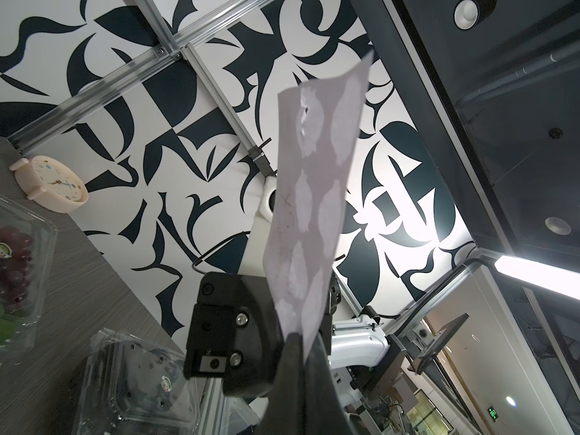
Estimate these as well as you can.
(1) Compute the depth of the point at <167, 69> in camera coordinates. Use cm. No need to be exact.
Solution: 66 centimeters
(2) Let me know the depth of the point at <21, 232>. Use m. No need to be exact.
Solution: 0.36 meters
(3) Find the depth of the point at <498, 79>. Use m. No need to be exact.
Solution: 1.71 meters
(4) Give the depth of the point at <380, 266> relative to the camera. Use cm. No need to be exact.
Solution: 79 centimeters
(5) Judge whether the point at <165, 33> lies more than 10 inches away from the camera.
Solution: yes
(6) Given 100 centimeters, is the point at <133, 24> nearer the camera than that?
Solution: yes
